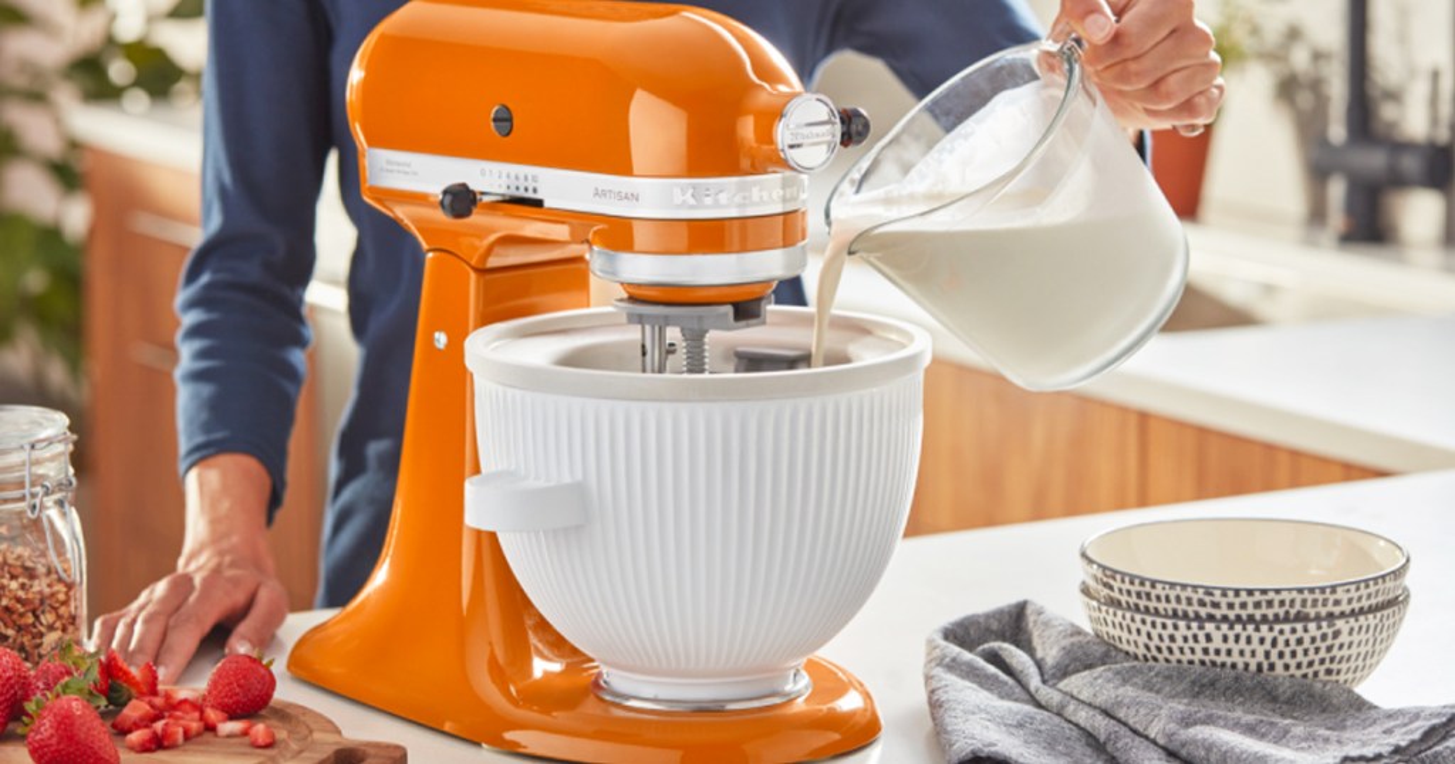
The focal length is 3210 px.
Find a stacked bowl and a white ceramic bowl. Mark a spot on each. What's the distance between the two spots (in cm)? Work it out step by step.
Stacked bowl: pixel (1248, 594), depth ~ 160.4 cm
White ceramic bowl: pixel (698, 496), depth ~ 152.3 cm
Gap across the image ~ 27.9 cm
Depth gap = 160.4 - 152.3 = 8.1 cm
Distance = sqrt(gap across the image**2 + depth gap**2) = sqrt(27.9**2 + 8.1**2) = 29.1 cm
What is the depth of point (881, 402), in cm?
154.5
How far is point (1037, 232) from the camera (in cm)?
155.5
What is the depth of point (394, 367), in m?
2.177
